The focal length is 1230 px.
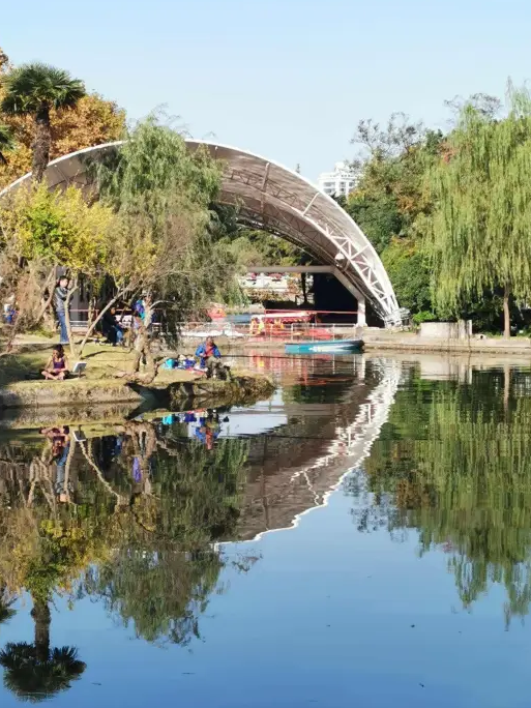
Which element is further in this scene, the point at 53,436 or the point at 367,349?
the point at 367,349

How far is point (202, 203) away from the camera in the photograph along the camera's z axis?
42.0 metres

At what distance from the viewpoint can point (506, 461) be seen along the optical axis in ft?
65.1

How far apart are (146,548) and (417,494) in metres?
4.82

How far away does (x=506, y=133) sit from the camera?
50317 millimetres

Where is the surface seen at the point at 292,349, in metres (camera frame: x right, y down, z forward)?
(1.18, -0.21, 53.85)

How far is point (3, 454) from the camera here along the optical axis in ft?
65.9

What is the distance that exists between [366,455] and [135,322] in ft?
68.2

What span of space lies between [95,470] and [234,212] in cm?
2816

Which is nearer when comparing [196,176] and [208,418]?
[208,418]

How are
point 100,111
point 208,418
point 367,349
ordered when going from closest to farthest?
point 208,418 → point 367,349 → point 100,111

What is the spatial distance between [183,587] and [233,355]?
40528mm

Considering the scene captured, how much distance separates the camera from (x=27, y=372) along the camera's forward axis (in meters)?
30.4

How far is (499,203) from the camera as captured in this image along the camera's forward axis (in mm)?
49654

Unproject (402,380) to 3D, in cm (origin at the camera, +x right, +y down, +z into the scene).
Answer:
(416, 80, 3748)

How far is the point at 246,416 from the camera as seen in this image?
27.4m

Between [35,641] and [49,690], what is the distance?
1.08m

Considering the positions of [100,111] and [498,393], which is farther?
[100,111]

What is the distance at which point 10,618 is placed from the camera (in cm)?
1062

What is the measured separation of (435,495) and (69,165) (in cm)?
3745

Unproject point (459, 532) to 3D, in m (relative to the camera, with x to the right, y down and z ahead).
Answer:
(2.21, 2.04, 14.11)

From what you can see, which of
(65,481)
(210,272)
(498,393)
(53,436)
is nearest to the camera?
(65,481)

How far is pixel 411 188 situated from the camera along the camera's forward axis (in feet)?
247
